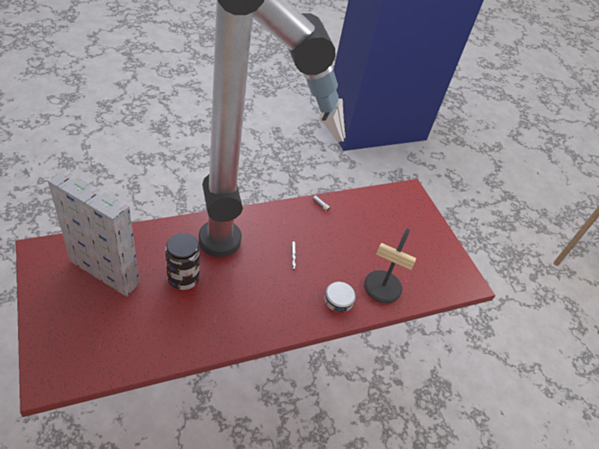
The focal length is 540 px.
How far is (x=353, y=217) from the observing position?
177.8 centimetres

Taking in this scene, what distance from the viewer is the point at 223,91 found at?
119.4 centimetres

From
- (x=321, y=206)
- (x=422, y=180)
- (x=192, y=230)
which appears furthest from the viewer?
(x=422, y=180)

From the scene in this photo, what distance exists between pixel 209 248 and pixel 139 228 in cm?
23.0

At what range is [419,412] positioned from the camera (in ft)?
6.567

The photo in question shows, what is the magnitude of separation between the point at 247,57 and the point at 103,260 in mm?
638

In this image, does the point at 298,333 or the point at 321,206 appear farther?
the point at 321,206

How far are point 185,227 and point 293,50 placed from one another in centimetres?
68.1

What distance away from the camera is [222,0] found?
3.333ft

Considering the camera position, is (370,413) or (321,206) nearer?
(321,206)

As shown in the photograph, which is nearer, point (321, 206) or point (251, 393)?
point (321, 206)

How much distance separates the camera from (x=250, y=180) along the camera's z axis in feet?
8.798

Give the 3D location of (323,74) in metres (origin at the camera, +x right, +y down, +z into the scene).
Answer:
(0.055, -0.348, 1.259)

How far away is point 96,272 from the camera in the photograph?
146.3cm

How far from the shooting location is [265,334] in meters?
1.446

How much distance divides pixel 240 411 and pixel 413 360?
2.324 ft

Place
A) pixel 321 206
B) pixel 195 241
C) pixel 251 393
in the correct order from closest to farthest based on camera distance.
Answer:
pixel 195 241, pixel 321 206, pixel 251 393

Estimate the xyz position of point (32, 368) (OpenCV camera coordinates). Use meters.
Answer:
(-0.637, 0.344, 1.295)

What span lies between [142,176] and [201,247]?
3.738 ft

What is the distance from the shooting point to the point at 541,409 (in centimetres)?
208.0

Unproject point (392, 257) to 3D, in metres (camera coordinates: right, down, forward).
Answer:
(0.221, 0.077, 1.285)

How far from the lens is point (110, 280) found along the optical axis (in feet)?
4.759

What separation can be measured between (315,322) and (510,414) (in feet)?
3.402
